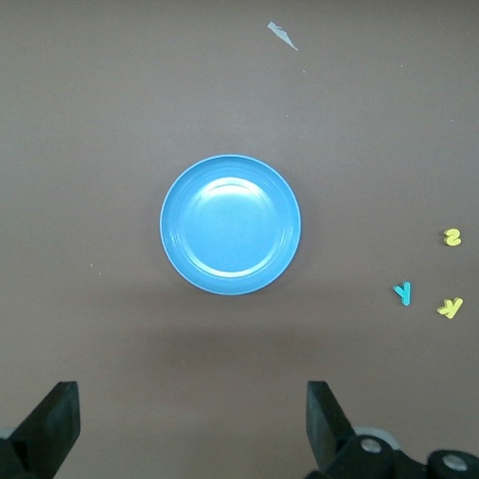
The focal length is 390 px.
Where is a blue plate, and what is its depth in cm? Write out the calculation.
Location: (230, 215)
Edge pixels: (160, 225), (299, 225)
Span in the image = 299 - 160 = 139 px
True span ≈ 19.7 cm
Distance from the camera = focal length · true span / span in the image = 390 · 19.7 / 139 = 55.3 cm
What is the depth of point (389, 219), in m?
0.560
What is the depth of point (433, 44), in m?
0.536
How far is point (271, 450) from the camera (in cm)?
59.9
